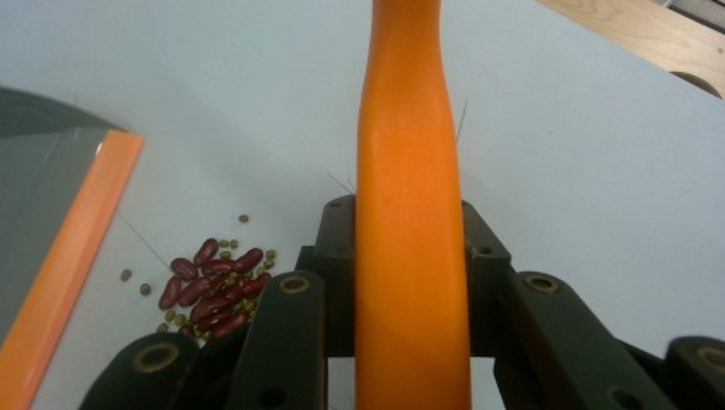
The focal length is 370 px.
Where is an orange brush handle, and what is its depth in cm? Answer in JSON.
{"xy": [411, 298], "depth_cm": 7.3}
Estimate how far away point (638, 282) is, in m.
0.183
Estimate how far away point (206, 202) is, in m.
0.194
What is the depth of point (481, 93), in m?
0.232
